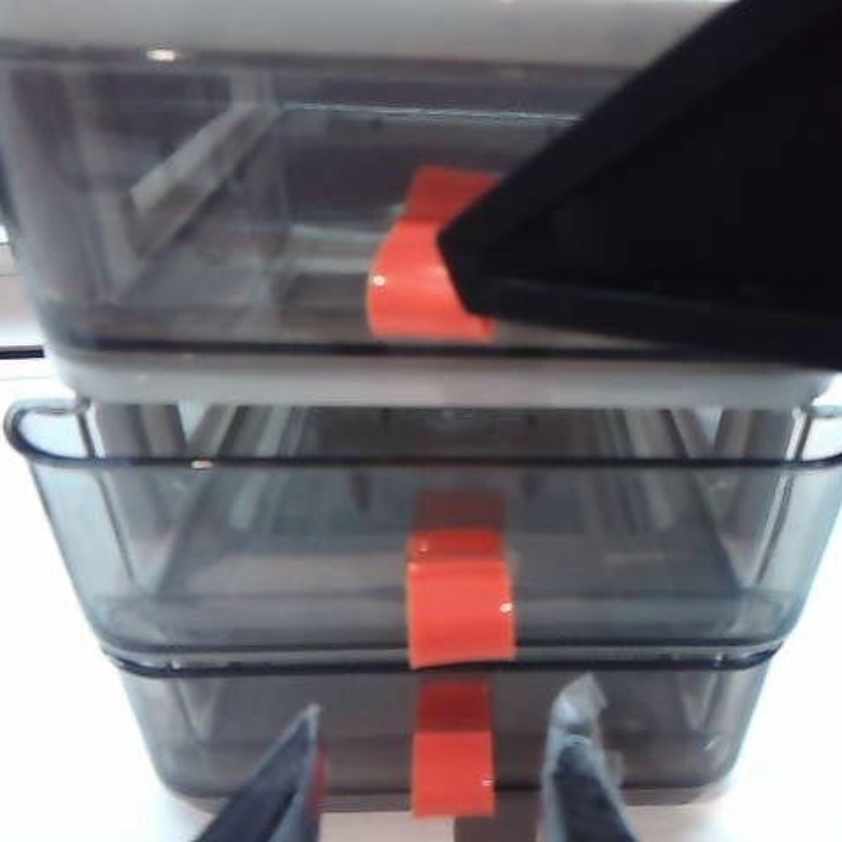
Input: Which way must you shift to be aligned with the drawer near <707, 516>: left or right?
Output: Right.
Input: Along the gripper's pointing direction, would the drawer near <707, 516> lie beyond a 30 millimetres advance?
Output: Yes.
